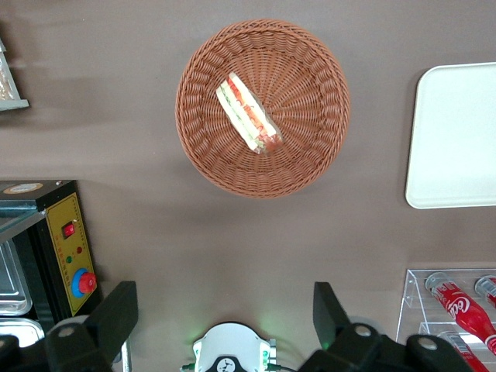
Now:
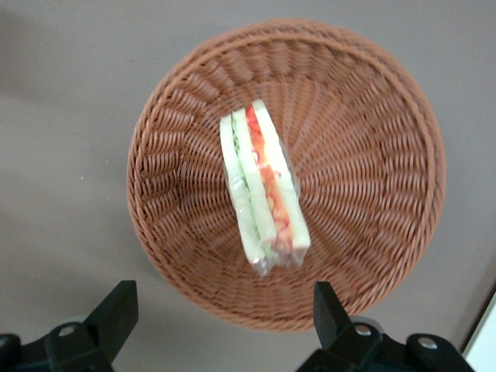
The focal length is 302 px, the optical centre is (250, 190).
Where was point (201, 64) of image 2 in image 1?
[195, 66]
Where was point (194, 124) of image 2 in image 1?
[203, 99]
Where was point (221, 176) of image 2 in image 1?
[227, 122]
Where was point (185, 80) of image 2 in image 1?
[190, 77]
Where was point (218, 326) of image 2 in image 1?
[259, 210]
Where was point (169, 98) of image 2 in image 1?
[186, 90]
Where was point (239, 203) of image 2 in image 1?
[239, 127]
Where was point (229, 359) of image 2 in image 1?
[272, 227]
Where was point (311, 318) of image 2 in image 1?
[303, 180]
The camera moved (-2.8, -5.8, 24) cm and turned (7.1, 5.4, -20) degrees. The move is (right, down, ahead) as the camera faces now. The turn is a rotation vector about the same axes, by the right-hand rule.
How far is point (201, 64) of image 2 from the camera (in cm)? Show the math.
Same point in image 1: (195, 66)
Lens distortion: small
Corrected for the turn = (195, 66) rotated by (-7.1, -5.4, 20) degrees = (207, 90)
Shift in y = 90 − 64 = 26 px
Pixels from centre = 90 − 190 = -100 px
Depth = (focal length × move down − pixels from centre × move ahead) / shift = (302 × (-5.8) − (-100) × 24) / 26 = (-1751.6 − (-2400)) / 26 = 648.4 / 26 = 24.9 cm
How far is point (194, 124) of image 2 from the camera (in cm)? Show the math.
Same point in image 1: (203, 99)
Lens distortion: small
Corrected for the turn = (203, 99) rotated by (-7.1, -5.4, 20) degrees = (203, 122)
Shift in x = 203 − 194 = 9 px, too small to triangulate
Estimated depth ≈ 30.9 cm
